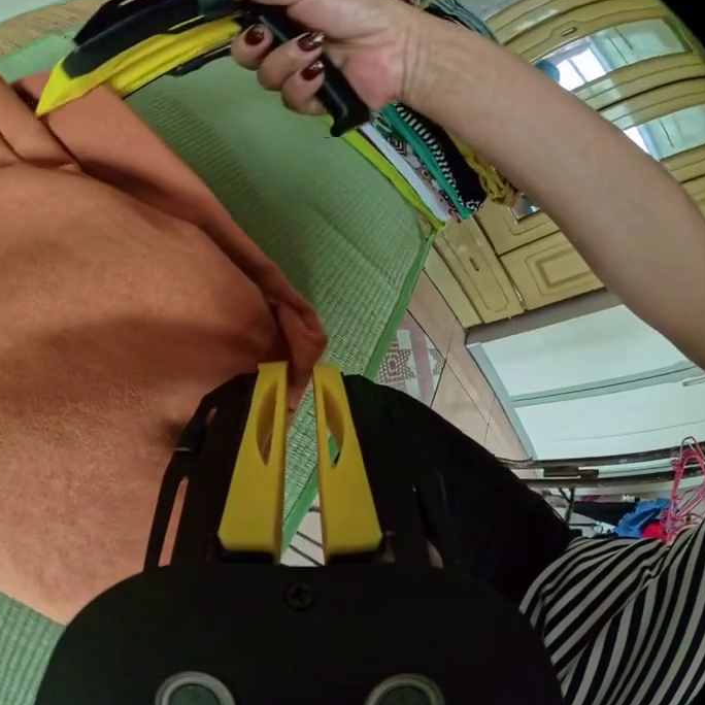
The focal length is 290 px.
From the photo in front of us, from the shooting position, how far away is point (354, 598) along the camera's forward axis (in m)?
0.04

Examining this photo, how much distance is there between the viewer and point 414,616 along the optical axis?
0.133 feet

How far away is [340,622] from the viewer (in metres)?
0.04

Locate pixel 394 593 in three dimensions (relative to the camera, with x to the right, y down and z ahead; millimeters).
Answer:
(10, 46, 45)

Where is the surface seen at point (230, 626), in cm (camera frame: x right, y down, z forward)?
(-2.0, 4.9, 3.4)

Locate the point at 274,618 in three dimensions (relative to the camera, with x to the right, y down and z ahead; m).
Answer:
(-0.012, 0.048, 0.037)

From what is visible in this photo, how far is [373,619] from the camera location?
40 mm

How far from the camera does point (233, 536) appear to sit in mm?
55

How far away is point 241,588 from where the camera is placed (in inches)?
1.61

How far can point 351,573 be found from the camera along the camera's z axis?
48 mm

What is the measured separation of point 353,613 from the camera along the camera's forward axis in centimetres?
4.0

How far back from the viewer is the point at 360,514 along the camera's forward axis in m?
0.07
